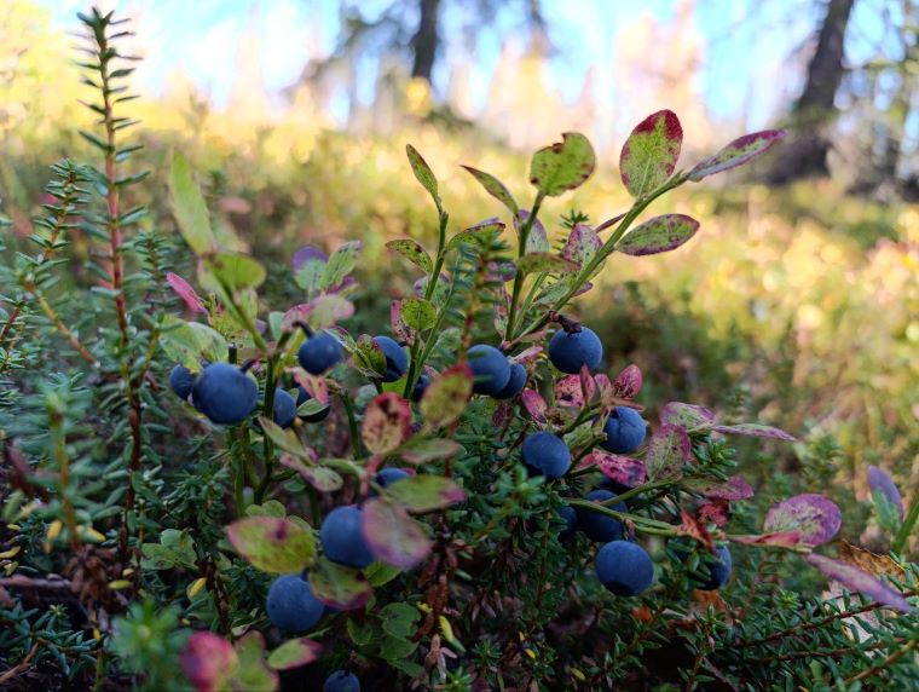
<question>In this picture, how far from the camera is the red-tinged leaf near (860,582)? Use inches. Round it.</question>
<answer>5 in.</answer>
<question>Estimate the camera's range to the green leaf near (190,207). Use inches. Round it.</question>
<answer>5 in.</answer>
<question>Estimate the real-world distance between the green leaf near (190,207) and the red-tinged leaf near (860,582). Use inches. Round it.</question>
<answer>4 in.</answer>
<question>Compute the depth of the ripe blueberry near (225,393) in camera coordinates. Use inches. Round it.</question>
<answer>5 in.</answer>
<question>How far does the camera sit from point (18,309)? Use inches. Round it.</question>
<answer>6 in.</answer>
<question>Determine the distance from point (302,583) to the ripe blueberry near (225,393). Use inches. Round it.</question>
<answer>1 in.</answer>
<question>Depth of point (302,583) from the viewer? Use inches. Round it.</question>
<answer>5 in.</answer>
<question>Does point (340,582) lie beyond 2 in of the camera?</question>
<answer>Yes.</answer>
